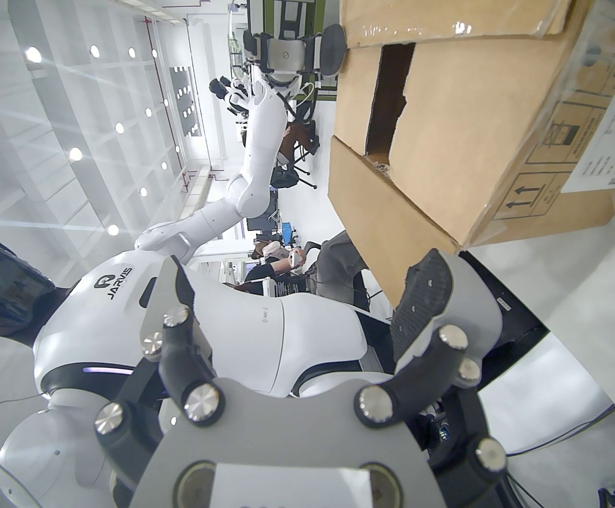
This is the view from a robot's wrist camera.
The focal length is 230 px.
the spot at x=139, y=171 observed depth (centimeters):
496.4
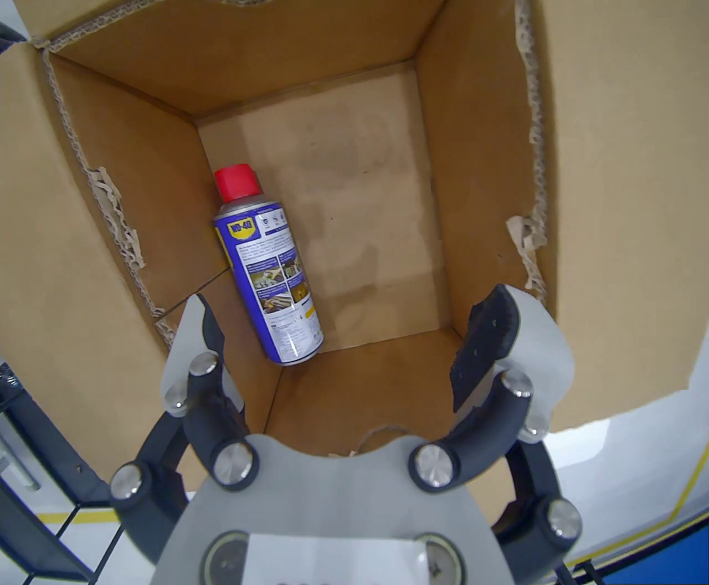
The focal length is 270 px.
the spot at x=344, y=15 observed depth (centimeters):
15.0
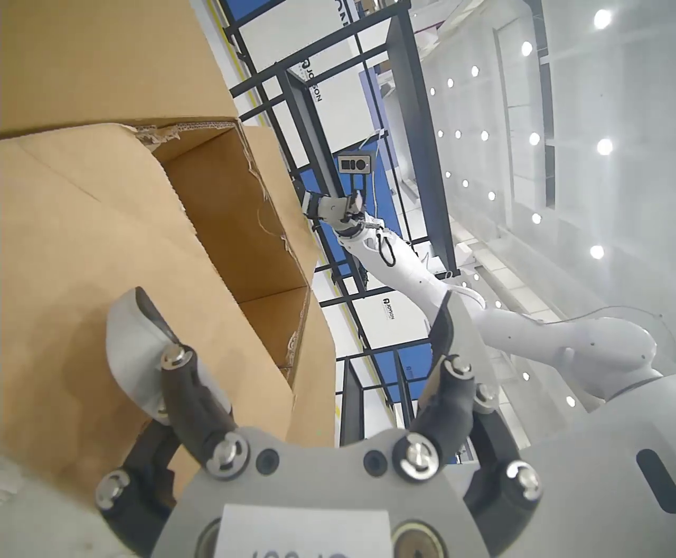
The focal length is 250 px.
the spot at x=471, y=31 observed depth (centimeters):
397.4
